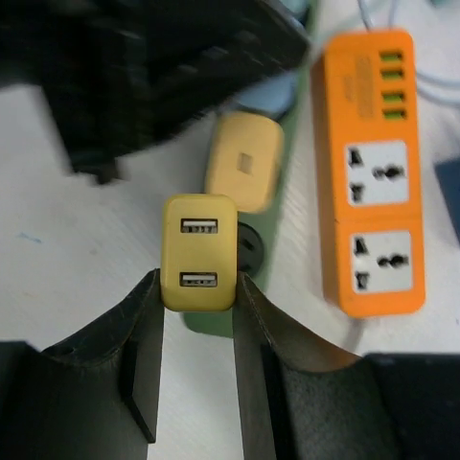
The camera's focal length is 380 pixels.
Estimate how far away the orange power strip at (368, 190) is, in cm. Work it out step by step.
Real size ≈ 15.6 cm
Opposite edges: (361, 32), (374, 315)
Size in pixels = sqrt((374 - 361)^2 + (315 - 32)^2) = 283 px
Distance = focal length * real size / size in pixels = 380 * 15.6 / 283 = 20.9 cm
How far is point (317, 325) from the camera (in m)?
0.24
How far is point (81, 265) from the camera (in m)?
0.24
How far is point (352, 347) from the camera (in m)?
0.24
